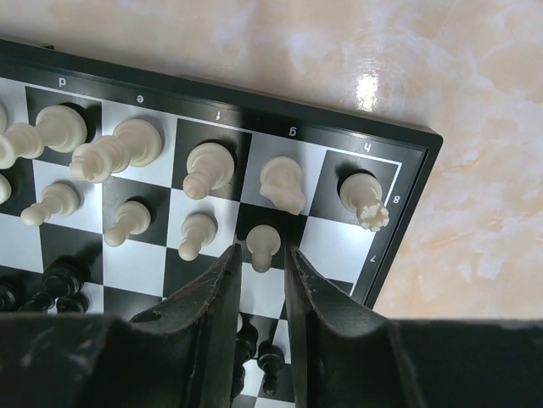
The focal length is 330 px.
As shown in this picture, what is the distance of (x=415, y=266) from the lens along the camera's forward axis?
179mm

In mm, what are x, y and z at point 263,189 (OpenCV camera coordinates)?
(-3, -6, 122)

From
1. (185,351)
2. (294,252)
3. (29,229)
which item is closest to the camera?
(185,351)

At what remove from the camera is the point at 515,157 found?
0.15 meters

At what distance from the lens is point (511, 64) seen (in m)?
0.14

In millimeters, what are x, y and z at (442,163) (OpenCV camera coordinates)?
(80, -20, 155)

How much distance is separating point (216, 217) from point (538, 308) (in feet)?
0.62

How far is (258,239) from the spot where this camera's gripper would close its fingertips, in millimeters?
7

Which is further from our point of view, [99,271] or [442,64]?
[99,271]

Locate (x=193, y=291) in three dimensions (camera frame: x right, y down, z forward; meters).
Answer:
(-0.021, 0.023, 0.092)

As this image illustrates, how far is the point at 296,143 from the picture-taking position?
138 mm

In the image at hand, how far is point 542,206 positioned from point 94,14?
22.3 centimetres

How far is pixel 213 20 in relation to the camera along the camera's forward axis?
13.5 cm

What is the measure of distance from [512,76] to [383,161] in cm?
6.6

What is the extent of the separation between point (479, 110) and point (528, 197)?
5.3 centimetres

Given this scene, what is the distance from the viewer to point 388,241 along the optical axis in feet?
0.51

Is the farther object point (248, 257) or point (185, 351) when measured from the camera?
point (248, 257)

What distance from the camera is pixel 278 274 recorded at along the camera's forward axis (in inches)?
6.52

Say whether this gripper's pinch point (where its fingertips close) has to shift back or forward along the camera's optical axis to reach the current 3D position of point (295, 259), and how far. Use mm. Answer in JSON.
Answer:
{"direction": "back", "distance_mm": 27}

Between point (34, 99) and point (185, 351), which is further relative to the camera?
point (34, 99)

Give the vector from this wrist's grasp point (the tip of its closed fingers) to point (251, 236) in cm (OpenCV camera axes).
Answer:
(-0.5, -0.6, 0.4)

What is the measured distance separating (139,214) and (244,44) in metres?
0.09

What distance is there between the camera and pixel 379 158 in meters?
0.14

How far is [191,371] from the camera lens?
5.4cm

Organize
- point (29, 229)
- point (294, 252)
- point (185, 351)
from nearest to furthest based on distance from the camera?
1. point (185, 351)
2. point (294, 252)
3. point (29, 229)

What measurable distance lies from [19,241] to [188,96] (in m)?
0.12

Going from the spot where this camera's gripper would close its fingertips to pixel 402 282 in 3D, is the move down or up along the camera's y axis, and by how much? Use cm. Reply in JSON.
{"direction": "down", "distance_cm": 2.2}
